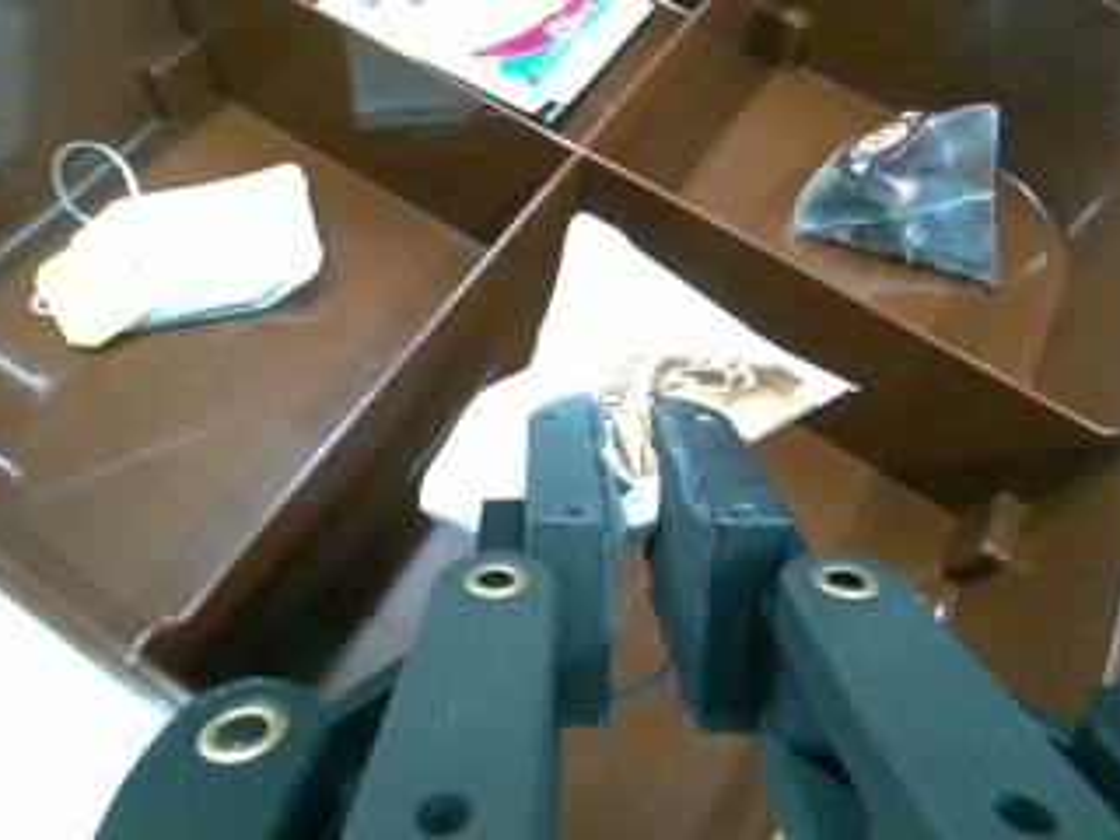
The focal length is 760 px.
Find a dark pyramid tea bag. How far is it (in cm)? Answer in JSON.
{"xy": [911, 169], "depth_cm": 20.2}
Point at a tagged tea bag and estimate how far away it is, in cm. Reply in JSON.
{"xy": [187, 264], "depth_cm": 18.6}
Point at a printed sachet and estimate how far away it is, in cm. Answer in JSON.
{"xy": [505, 36], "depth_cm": 23.4}
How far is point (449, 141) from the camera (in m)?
0.182
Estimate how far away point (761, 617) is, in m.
0.077
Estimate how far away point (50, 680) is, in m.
0.154
